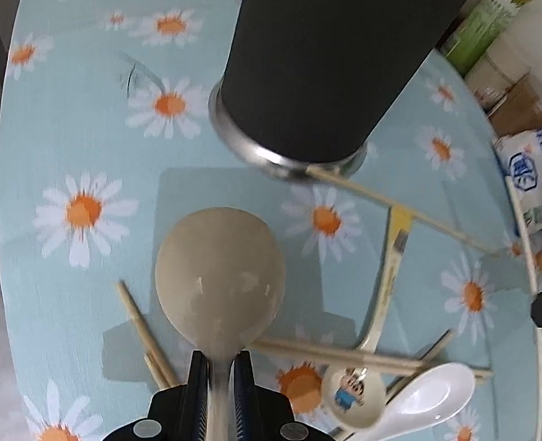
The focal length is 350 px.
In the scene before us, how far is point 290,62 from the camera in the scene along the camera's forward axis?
16.4cm

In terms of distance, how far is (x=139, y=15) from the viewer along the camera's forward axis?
278 mm

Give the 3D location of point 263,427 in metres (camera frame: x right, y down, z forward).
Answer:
(-0.001, 0.051, 0.077)

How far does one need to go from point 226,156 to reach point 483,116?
312 mm

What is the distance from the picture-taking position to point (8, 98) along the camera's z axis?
0.680 ft

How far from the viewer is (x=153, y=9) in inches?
11.26

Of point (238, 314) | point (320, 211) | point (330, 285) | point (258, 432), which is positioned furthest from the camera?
point (320, 211)

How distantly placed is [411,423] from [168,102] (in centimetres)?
26.4

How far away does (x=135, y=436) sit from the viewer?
0.215ft

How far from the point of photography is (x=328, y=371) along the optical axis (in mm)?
182

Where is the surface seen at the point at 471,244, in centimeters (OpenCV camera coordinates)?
(16.5, 1.3, 25.6)

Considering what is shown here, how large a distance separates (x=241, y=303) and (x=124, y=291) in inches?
3.55

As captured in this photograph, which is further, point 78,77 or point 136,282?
point 78,77

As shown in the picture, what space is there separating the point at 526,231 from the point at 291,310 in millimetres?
252

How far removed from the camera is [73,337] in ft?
0.51

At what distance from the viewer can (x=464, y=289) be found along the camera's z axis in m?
0.23

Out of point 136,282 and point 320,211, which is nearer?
point 136,282

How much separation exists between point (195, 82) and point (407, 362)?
0.24m

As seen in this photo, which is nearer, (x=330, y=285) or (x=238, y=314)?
(x=238, y=314)

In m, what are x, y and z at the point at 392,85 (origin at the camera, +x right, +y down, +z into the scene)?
(0.066, -0.074, 0.174)

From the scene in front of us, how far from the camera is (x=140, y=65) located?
9.72 inches

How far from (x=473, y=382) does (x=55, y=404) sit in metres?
0.23

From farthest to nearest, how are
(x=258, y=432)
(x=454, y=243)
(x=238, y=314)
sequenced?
(x=454, y=243)
(x=238, y=314)
(x=258, y=432)
